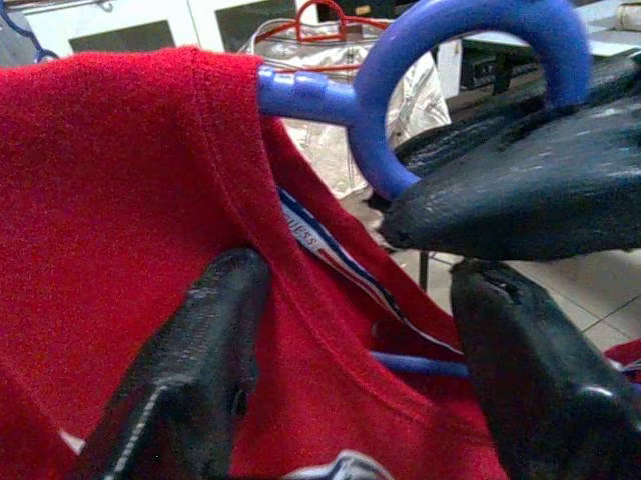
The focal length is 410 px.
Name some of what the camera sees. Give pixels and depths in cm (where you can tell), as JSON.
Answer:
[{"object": "hook", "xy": [466, 51]}, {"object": "red fabric", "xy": [119, 201], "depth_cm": 9.1}]

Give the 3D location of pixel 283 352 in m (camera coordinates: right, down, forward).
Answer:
(-0.011, 0.030, 0.110)

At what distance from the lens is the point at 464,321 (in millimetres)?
89

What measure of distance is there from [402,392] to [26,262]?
0.325 ft

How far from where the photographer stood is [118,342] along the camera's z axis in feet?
0.343

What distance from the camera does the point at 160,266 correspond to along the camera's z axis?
10.0cm

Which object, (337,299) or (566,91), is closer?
(566,91)

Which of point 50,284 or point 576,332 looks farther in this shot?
point 50,284

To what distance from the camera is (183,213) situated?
3.68 inches

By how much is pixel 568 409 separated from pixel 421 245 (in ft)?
0.133

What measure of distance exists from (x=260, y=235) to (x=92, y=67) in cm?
4.7

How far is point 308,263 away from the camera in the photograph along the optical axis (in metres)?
0.111

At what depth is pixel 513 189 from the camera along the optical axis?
0.265ft

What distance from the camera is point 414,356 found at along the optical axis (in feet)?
0.413

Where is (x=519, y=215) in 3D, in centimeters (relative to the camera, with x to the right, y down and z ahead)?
(3.9, -0.5, 8.2)

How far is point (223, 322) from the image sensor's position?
7.0 cm

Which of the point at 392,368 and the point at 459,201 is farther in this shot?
the point at 392,368

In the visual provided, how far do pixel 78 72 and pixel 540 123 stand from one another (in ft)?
0.315
